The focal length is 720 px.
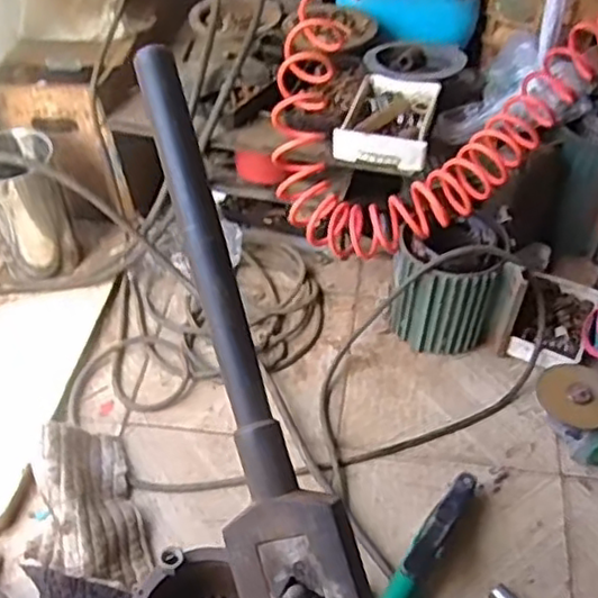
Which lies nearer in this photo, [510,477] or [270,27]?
[510,477]

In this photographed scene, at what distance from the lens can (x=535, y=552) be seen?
2.881ft

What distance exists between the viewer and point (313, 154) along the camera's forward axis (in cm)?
110.0

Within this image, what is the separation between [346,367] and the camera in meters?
1.091

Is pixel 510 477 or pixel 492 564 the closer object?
pixel 492 564

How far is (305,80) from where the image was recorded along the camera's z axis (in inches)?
45.90

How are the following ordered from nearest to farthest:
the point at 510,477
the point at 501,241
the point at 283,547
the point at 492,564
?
the point at 283,547 < the point at 492,564 < the point at 510,477 < the point at 501,241

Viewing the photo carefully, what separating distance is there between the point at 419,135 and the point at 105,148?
0.492 meters

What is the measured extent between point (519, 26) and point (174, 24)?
599 mm

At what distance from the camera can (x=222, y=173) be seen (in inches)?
49.01

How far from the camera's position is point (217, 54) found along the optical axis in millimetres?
1231

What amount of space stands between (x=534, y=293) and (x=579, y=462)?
0.244 metres

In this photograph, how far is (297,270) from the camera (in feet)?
4.038

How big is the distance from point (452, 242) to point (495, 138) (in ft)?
0.542

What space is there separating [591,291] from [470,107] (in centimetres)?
34.8

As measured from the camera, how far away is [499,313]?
1.073 metres

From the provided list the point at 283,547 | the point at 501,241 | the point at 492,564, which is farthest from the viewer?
the point at 501,241

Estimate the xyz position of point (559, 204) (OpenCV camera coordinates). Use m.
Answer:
(0.431, -0.151, 1.245)

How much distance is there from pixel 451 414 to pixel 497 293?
0.183 metres

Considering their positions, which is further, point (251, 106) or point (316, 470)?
point (251, 106)

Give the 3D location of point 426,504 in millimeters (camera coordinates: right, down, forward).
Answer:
(169, 271, 929)

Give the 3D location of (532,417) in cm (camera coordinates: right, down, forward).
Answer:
(33.4, 17.2, 103.0)

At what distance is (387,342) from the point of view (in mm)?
1133
